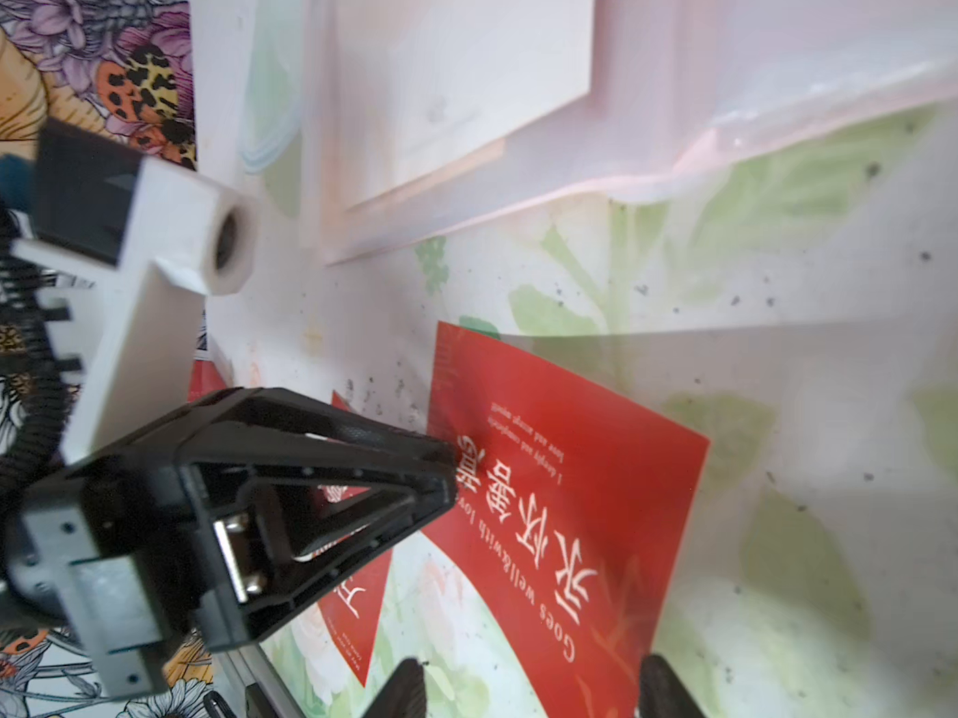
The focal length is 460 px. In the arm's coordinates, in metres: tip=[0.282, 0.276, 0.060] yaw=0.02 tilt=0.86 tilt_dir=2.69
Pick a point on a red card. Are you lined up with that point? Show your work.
Red card: at (579, 470)
Where the gripper would land if lowered straight down: (662, 590)
Offset right in the image ≈ -0.031 m
Offset up in the image ≈ 0.028 m
Image right, in the arm's axes = (cos(yaw), sin(yaw)) = (cos(0.02), sin(0.02)) = (1.000, 0.020)
Image up, in the arm's axes = (-sin(yaw), cos(yaw)) = (-0.020, 1.000)
Move = offset right × image right + offset up × image up = -0.031 × (1.000, 0.020) + 0.028 × (-0.020, 1.000) = (-0.032, 0.027) m
Target = tip + move = (0.282, 0.276) + (-0.032, 0.027) = (0.250, 0.303) m
Length of the move = √((-0.032)² + 0.027²) = 0.042 m
Lined up (within 0.02 m)? 0.042 ≥ 0.02, so no
